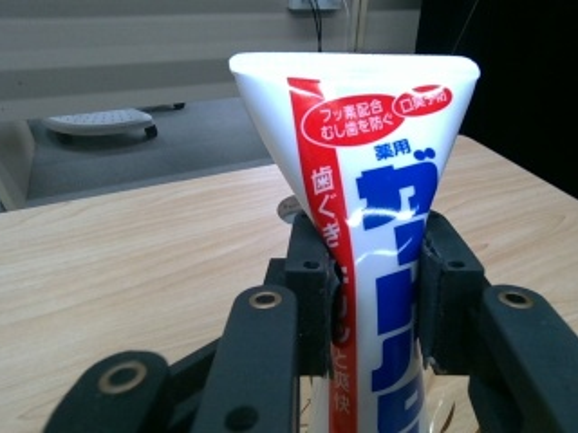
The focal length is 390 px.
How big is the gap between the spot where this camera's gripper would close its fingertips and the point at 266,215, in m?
0.219

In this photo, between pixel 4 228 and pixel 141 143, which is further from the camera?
pixel 141 143

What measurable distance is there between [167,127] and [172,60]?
687 mm

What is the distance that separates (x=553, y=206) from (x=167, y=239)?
33.7 cm

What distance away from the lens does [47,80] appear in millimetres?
1116

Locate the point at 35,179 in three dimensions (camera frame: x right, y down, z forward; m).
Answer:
(-0.893, -0.131, 1.471)

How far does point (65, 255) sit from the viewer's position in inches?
11.34

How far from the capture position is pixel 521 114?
40.42 inches

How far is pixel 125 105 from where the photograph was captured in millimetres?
1227

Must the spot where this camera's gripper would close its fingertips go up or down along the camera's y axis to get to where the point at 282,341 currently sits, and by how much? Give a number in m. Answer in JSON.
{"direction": "down", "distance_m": 0.017}

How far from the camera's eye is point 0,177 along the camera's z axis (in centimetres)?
119.5

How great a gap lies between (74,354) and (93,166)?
1485 mm

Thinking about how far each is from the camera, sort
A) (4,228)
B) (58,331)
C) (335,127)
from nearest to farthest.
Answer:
(335,127)
(58,331)
(4,228)

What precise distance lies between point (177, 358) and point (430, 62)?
0.198 metres

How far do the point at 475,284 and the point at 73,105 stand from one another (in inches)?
52.05

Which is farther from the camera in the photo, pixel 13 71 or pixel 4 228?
pixel 13 71

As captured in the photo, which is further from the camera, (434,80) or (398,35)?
(398,35)

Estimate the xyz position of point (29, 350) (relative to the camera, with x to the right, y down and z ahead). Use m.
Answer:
(-0.140, 0.073, 0.226)

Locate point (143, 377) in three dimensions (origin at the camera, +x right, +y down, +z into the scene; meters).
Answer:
(-0.021, 0.023, 0.059)

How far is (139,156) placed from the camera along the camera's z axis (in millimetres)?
1623

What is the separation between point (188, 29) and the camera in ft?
3.798

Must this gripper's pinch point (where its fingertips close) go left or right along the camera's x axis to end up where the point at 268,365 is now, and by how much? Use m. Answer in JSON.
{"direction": "left", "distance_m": 0.023}

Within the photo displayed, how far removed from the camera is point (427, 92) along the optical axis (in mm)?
82

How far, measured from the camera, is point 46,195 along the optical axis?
4.563 feet

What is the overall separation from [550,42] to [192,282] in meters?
1.050

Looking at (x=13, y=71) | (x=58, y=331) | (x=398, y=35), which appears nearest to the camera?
(x=58, y=331)

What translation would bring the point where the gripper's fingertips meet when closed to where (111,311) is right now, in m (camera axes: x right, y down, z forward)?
(-0.127, 0.055, 0.137)
